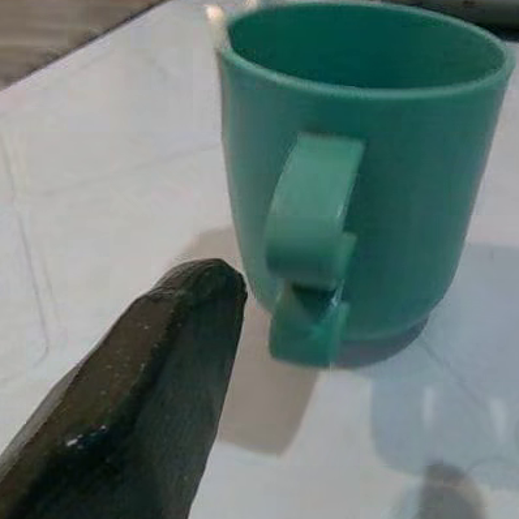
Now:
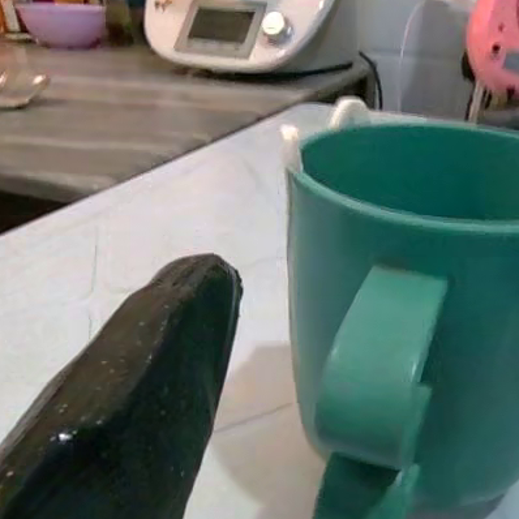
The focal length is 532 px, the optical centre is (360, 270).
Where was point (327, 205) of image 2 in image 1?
[258, 83]
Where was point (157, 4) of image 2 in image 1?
out of view
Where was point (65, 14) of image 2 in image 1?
out of view
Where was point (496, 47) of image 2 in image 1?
out of view
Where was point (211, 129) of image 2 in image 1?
[101, 19]
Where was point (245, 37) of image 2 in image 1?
out of view
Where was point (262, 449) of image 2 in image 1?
hidden
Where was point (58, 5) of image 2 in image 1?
out of view
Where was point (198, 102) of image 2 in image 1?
out of view
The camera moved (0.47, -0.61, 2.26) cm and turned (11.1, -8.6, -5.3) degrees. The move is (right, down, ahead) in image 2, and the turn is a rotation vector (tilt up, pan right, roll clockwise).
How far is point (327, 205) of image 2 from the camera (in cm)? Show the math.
Match in image 1: (258, 83)
Lens distortion: small
Corrected for the turn = (258, 83) rotated by (-11.1, 8.6, 5.3) degrees = (354, 190)
Parallax in x = 354 - 327 = 27 px
Pixels from centre = 354 - 360 = -6 px
Depth = (focal length × move right - pixels from centre × move ahead) / parallax = (532 × 0.47 - (-6) × 2.26) / 27 = (250.04 - (-13.56)) / 27 = 263.6 / 27 = 9.8 cm
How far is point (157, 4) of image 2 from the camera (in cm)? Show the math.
Match in image 1: out of view, so can't triangulate
Estimated depth ≈ 75.3 cm
